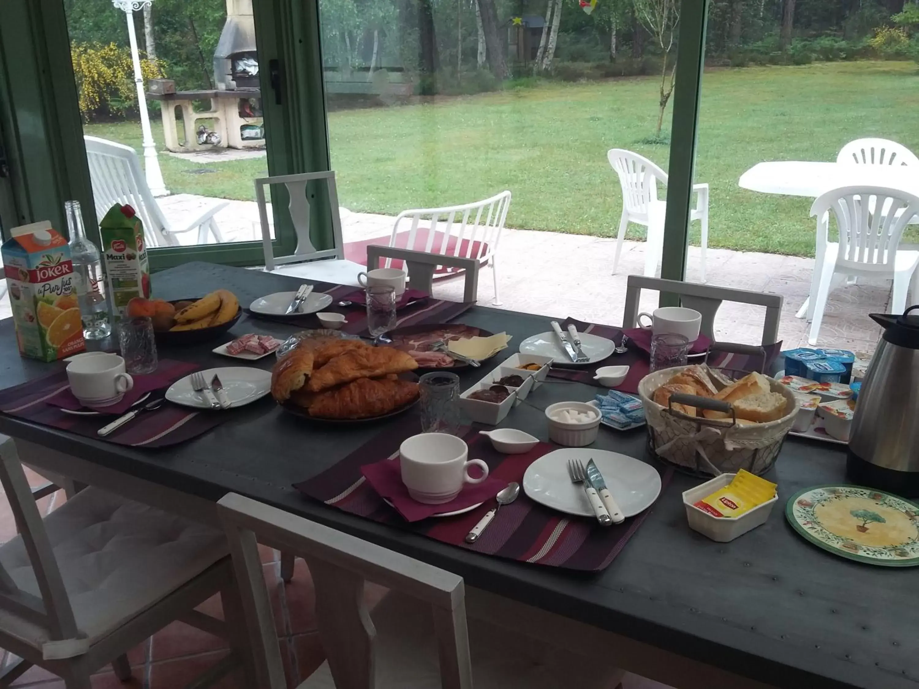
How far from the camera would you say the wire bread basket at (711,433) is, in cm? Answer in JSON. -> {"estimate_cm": 168.8}
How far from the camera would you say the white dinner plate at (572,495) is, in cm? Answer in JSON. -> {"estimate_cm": 168.7}
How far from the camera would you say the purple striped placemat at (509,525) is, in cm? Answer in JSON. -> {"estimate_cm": 163.2}
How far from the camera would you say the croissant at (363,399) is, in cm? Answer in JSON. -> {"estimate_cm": 192.0}
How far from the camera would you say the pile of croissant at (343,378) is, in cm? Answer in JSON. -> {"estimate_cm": 194.0}
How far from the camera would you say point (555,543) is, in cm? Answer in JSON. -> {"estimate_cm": 159.0}
